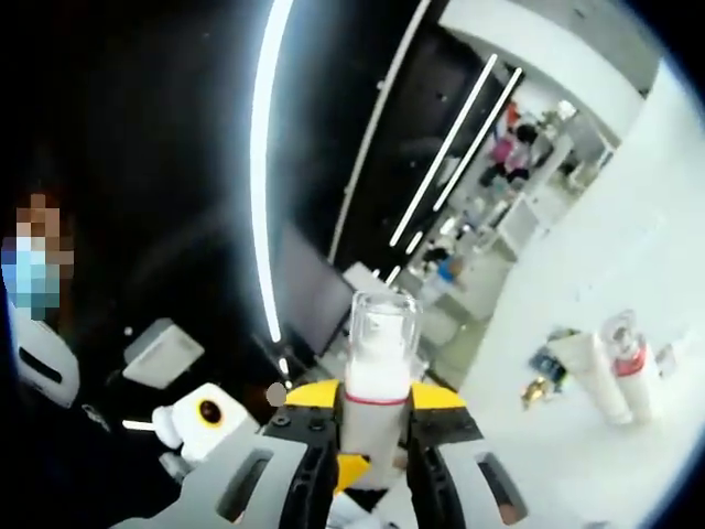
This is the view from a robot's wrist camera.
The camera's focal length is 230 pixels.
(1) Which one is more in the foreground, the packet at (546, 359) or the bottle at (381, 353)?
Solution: the bottle
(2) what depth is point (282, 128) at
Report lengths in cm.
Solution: 183.7cm
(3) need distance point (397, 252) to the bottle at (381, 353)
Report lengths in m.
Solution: 5.840m
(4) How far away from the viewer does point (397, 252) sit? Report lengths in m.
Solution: 5.851m
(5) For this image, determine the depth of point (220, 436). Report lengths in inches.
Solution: 4.9in
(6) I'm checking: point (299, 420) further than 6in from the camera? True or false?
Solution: false
